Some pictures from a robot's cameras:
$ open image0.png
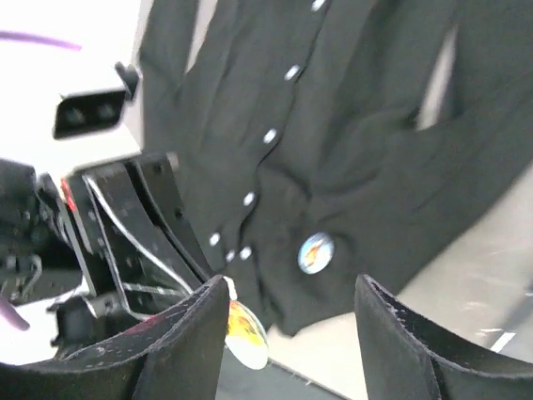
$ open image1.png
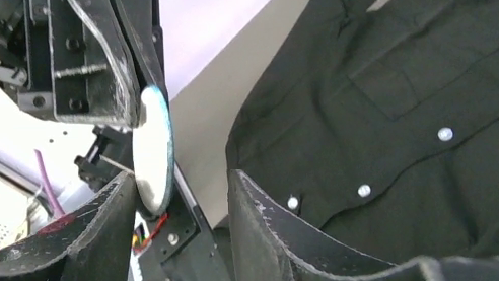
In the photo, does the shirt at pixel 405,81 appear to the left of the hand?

No.

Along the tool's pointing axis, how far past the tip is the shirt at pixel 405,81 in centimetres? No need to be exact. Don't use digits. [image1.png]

Twenty-three centimetres.

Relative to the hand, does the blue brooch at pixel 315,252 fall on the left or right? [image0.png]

Right.

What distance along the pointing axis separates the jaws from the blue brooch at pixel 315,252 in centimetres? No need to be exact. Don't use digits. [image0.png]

Sixteen centimetres.

